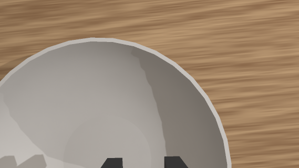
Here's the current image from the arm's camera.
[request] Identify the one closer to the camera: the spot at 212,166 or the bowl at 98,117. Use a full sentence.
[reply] Comparing how far the spot at 212,166 and the bowl at 98,117 are from the camera, the nearer is the spot at 212,166.
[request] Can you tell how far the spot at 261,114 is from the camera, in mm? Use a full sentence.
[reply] Looking through the camera, the spot at 261,114 is about 264 millimetres away.
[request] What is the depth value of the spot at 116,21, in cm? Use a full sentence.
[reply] Relative to the camera, the spot at 116,21 sits at a depth of 27.9 centimetres.
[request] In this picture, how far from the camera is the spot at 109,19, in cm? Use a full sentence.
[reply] Seen from the camera, the spot at 109,19 lies at a depth of 27.9 centimetres.
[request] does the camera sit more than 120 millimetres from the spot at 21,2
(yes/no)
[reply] Yes.
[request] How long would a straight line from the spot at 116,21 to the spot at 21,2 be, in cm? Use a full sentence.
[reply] Between the spot at 116,21 and the spot at 21,2, the distance is 9.6 centimetres.
